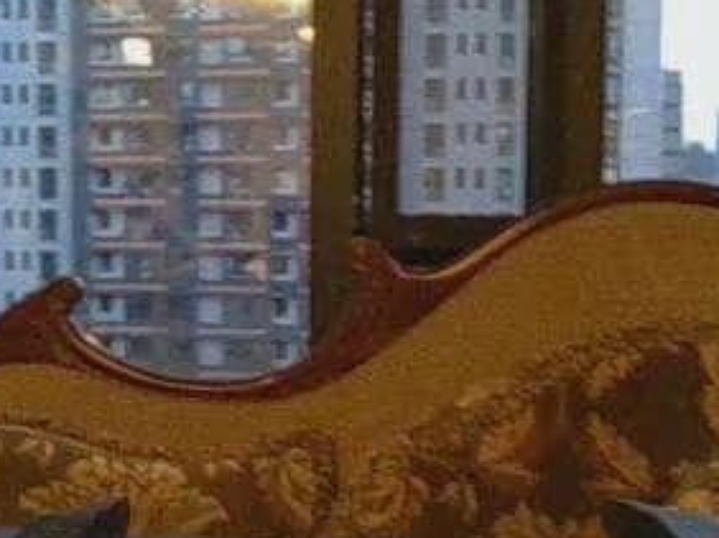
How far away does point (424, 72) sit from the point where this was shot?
2.091 meters.
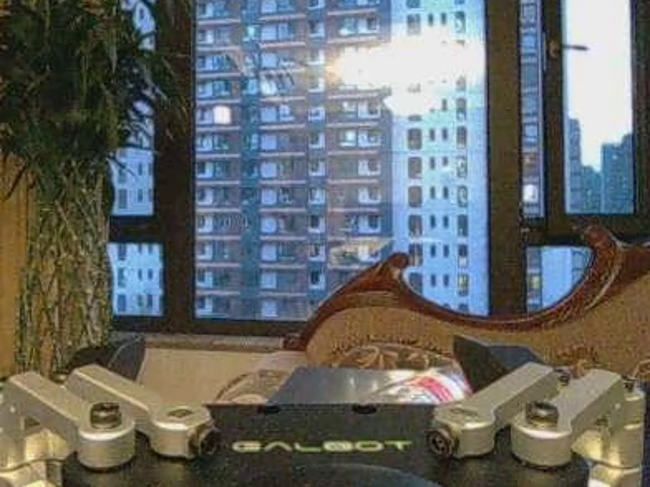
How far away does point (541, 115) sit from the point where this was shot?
2.280 meters.
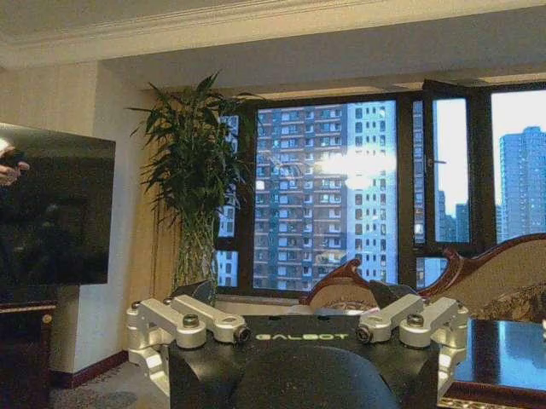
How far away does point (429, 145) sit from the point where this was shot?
2.360 meters.
